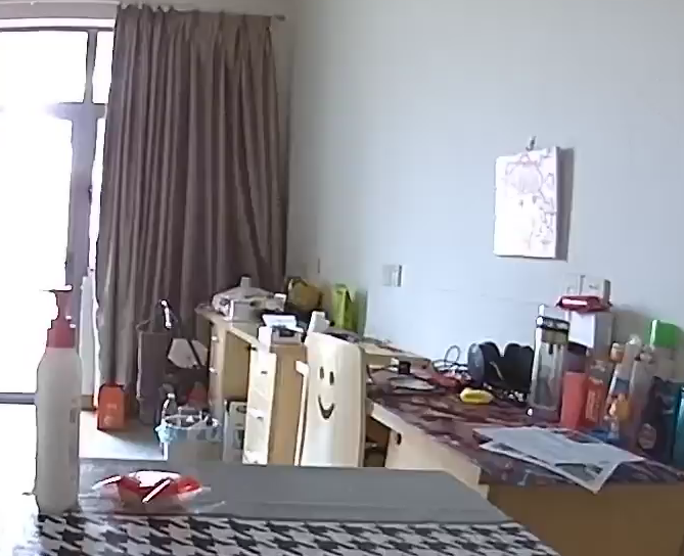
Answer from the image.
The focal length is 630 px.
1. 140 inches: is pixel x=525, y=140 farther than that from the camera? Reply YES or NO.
NO
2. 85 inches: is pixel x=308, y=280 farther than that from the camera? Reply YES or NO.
YES
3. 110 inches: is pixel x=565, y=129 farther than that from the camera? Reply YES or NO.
NO
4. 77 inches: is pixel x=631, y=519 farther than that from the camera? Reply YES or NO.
NO
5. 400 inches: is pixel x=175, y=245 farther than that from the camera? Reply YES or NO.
NO
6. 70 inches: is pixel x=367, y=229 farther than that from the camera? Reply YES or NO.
YES
